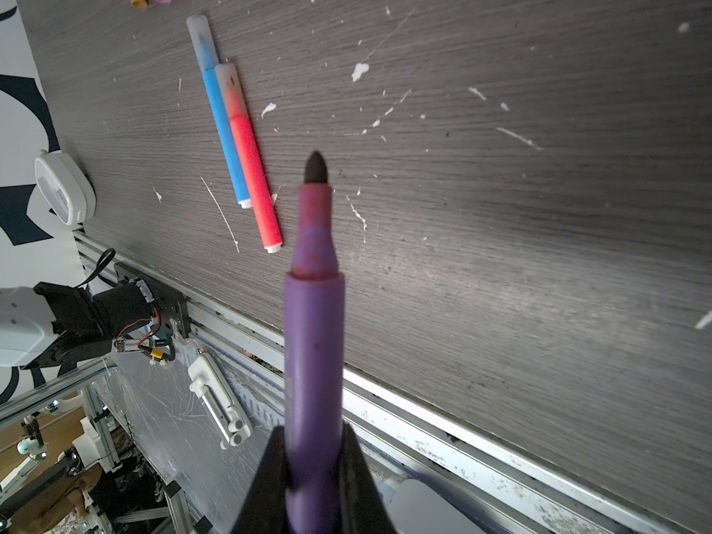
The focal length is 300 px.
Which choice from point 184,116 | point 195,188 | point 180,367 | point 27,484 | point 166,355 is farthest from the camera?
point 27,484

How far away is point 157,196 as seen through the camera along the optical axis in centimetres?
32.6

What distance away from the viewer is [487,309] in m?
0.177

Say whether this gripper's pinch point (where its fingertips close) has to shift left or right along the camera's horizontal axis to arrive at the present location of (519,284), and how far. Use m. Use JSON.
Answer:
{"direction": "right", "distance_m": 0.096}

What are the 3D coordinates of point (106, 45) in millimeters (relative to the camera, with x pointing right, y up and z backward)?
(-272, 228, -291)

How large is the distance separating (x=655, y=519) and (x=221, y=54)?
0.368 meters

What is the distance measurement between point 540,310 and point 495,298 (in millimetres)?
20

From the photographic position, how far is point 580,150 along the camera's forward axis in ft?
0.459

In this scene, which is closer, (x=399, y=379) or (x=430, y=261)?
(x=430, y=261)

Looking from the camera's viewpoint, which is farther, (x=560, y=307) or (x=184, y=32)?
(x=184, y=32)

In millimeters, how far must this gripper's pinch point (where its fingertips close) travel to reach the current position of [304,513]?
29

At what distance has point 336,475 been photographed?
2.74 inches

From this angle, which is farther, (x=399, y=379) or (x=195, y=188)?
(x=195, y=188)

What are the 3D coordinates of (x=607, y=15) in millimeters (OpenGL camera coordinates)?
(90, 86, -125)

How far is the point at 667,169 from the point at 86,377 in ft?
2.969

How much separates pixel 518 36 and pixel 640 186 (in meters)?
0.074

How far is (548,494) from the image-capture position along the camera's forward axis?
0.629 feet

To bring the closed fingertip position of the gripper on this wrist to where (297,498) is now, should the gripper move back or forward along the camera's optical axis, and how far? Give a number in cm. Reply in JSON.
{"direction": "back", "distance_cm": 2.7}

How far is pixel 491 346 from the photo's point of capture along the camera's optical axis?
182 millimetres

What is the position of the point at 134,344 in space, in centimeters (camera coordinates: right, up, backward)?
(-31.1, -10.2, -37.7)

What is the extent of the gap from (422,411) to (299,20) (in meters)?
0.253

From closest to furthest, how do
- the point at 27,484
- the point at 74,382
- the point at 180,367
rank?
the point at 180,367 → the point at 74,382 → the point at 27,484

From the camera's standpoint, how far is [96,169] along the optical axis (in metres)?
0.395

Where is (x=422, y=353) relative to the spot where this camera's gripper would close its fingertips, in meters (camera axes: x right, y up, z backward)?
(0.057, -0.002, -0.113)

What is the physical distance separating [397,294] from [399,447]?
0.123 meters

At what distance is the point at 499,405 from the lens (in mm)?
190

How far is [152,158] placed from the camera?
307mm
